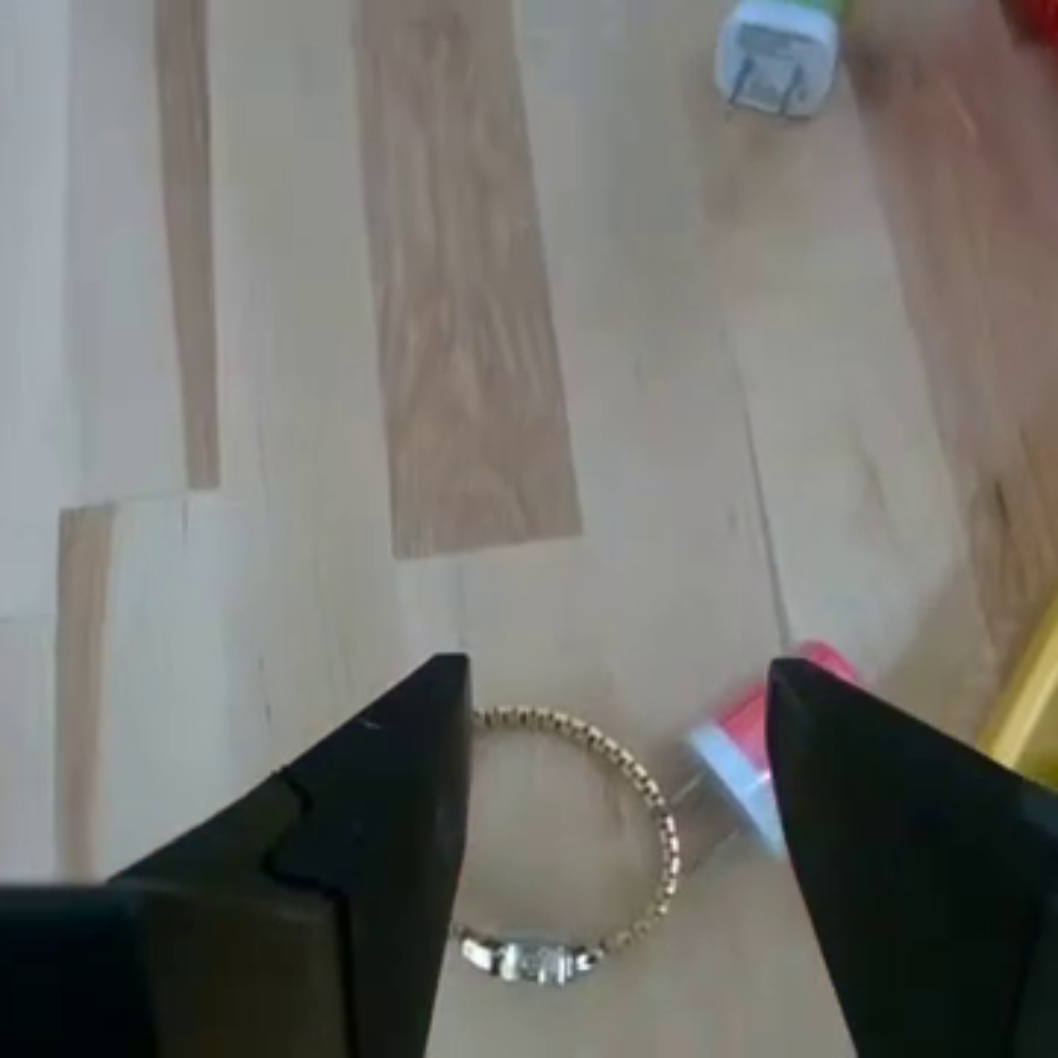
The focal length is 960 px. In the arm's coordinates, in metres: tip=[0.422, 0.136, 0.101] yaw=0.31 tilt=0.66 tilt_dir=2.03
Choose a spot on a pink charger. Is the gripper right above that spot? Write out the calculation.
Pink charger: at (727, 739)
Where the gripper would land: (635, 758)
Offset right in the picture ≈ 0.018 m
Offset up in the picture ≈ 0.003 m
Picture right, in the arm's axes = (cos(yaw), sin(yaw)) = (cos(0.31), sin(0.31)) = (0.952, 0.305)
Picture up, in the arm's axes = (-sin(yaw), cos(yaw)) = (-0.305, 0.952)
Move = offset right * picture right + offset up * picture up = 0.018 * (0.952, 0.305) + 0.003 * (-0.305, 0.952) = (0.016, 0.008) m
Goal = tip + move = (0.422, 0.136) + (0.016, 0.008) = (0.438, 0.144) m
Length of the move = sqrt(0.016^2 + 0.008^2) = 0.018 m
Lined up (within 0.02 m)? 0.018 < 0.02, so yes
